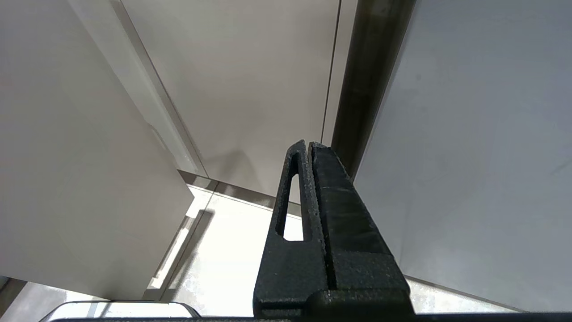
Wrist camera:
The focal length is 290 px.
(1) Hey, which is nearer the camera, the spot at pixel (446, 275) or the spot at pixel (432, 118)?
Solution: The spot at pixel (432, 118)
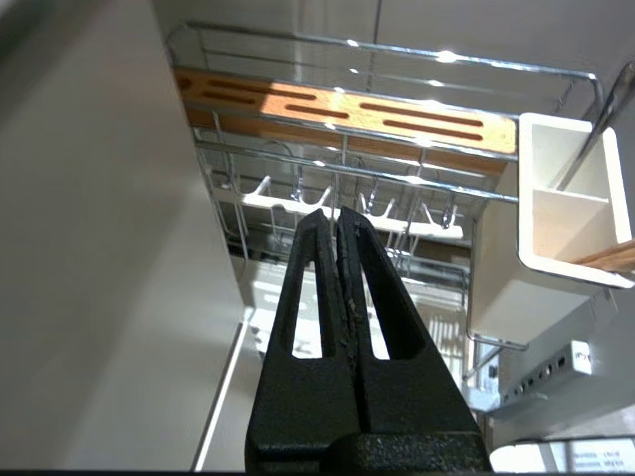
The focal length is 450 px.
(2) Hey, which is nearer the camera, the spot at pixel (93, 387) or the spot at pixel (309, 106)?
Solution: The spot at pixel (93, 387)
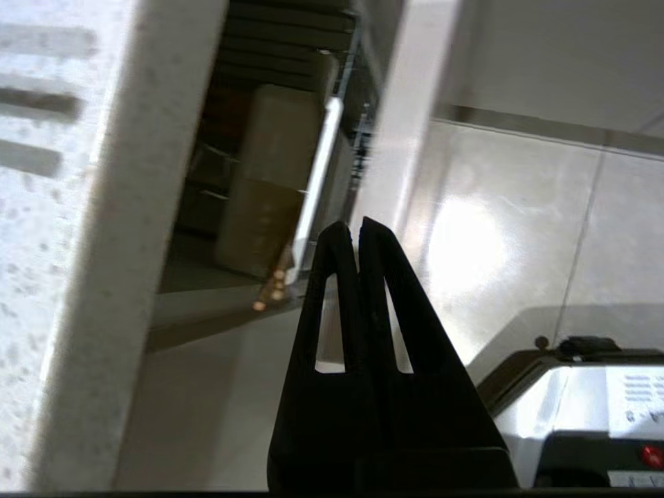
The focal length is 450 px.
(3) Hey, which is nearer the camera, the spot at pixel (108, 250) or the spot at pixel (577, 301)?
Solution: The spot at pixel (108, 250)
